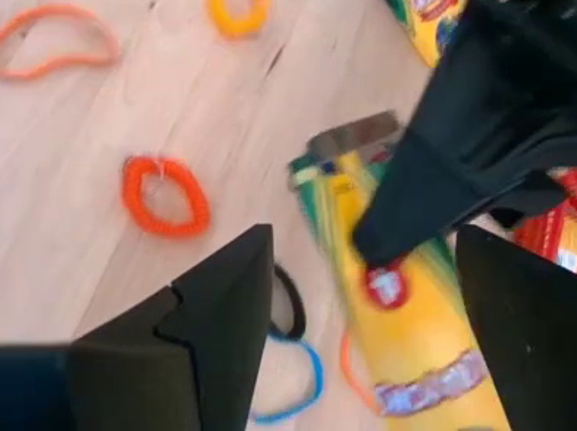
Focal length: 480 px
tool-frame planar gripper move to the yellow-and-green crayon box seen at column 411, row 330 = Right: 1 cm, then down: 3 cm
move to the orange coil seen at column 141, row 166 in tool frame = Left: 12 cm, then down: 4 cm, then forward: 16 cm
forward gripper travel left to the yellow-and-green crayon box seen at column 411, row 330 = 1 cm
